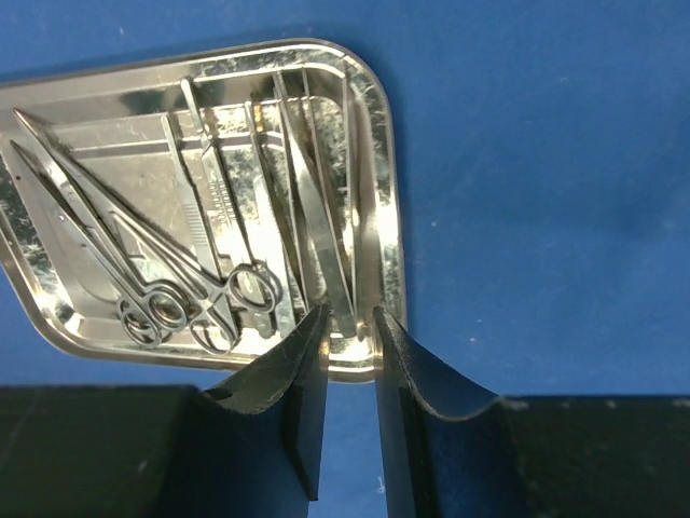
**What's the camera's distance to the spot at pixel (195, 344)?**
About 25.4 cm.

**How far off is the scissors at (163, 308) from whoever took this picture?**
The depth is 24.8 cm.

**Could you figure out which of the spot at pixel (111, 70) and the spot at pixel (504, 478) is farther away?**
The spot at pixel (111, 70), it's more distant.

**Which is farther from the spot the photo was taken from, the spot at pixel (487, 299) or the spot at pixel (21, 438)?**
The spot at pixel (487, 299).

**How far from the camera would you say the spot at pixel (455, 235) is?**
Roughly 18.6 cm.

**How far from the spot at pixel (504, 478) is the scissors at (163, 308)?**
25.1 cm or so.

